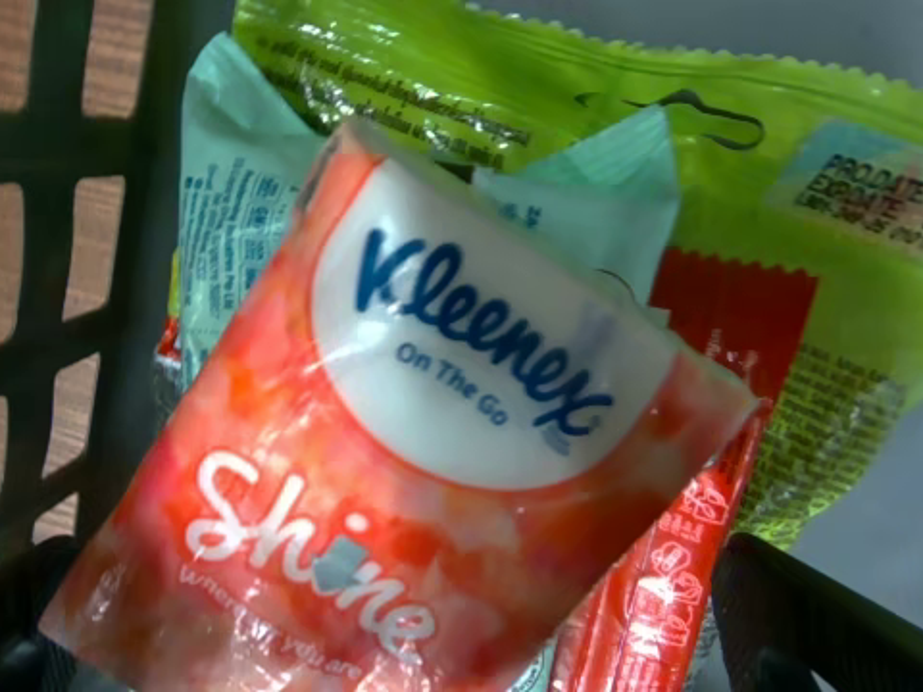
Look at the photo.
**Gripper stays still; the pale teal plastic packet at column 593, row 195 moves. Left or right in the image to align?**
left

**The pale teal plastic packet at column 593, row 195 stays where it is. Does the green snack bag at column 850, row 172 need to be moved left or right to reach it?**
left

